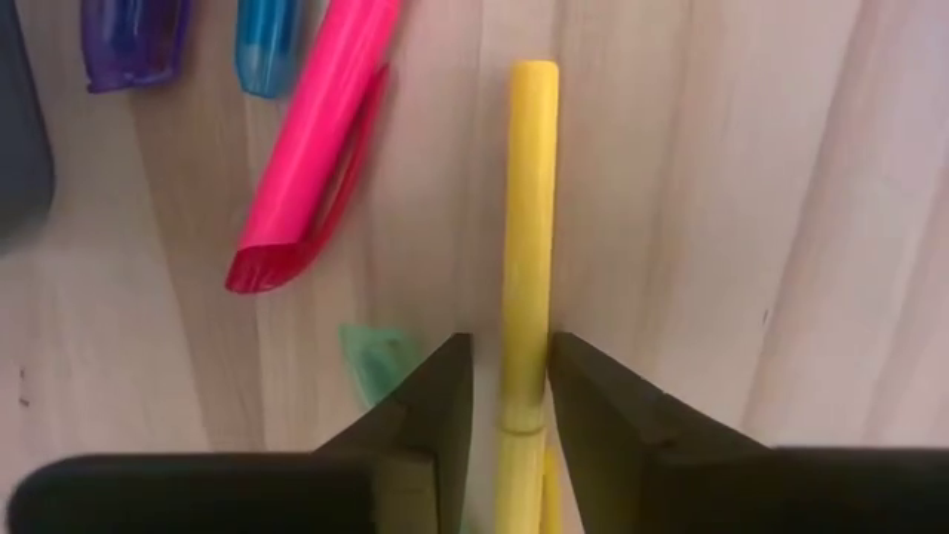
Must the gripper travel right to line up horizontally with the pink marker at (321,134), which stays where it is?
no
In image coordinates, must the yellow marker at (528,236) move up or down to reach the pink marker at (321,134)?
up
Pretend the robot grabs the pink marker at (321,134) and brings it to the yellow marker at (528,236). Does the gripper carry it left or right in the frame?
right
